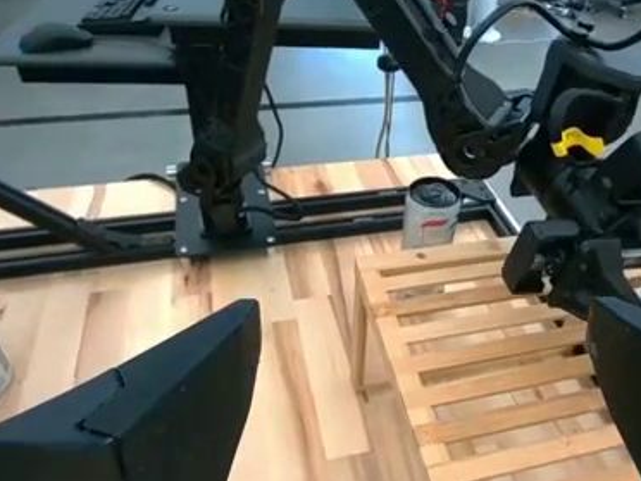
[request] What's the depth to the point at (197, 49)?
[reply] From where the picture was taken, the point at (197, 49) is about 1.039 meters away.
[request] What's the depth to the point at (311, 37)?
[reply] From where the picture was taken, the point at (311, 37) is about 1.009 meters away.
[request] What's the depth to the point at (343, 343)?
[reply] From where the picture was taken, the point at (343, 343) is about 0.616 meters away.
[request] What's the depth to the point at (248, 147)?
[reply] From where the picture was taken, the point at (248, 147) is about 0.636 meters away.
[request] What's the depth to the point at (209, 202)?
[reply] From where the picture was taken, the point at (209, 202) is about 0.684 meters away.
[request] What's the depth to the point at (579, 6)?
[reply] From where the picture was taken, the point at (579, 6) is about 4.121 meters away.
